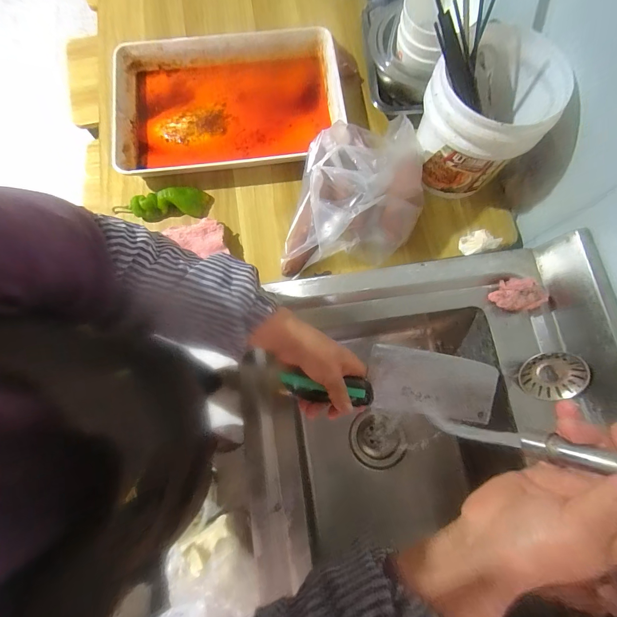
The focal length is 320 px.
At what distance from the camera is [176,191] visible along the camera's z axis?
0.484 metres

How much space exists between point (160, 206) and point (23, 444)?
402mm

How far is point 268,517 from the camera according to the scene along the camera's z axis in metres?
0.381

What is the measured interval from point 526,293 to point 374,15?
466 mm

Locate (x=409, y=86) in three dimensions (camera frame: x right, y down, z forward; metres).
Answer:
(0.155, -0.342, 0.487)

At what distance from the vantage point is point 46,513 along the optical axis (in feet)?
0.576

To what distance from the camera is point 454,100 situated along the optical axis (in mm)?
362

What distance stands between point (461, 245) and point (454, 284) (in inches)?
3.31

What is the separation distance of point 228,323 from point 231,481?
86.2cm

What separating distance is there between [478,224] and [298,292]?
30.5 cm

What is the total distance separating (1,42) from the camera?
439 millimetres

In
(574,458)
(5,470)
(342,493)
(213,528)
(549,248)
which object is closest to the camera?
(5,470)

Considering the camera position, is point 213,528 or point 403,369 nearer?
point 403,369

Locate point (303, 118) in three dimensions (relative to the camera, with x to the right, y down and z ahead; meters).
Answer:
(-0.008, -0.315, 0.525)

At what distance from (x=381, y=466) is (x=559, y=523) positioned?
15.45 inches

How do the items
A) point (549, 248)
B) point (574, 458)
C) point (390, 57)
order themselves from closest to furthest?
point (574, 458) → point (549, 248) → point (390, 57)

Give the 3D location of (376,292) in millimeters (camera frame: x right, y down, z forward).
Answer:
(94, -22, 439)

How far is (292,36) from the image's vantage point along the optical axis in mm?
519

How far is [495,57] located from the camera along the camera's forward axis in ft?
1.305

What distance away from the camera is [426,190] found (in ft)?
1.634

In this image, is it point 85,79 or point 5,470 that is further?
point 85,79

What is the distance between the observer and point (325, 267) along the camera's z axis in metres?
0.481

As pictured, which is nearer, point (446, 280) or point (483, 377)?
point (483, 377)
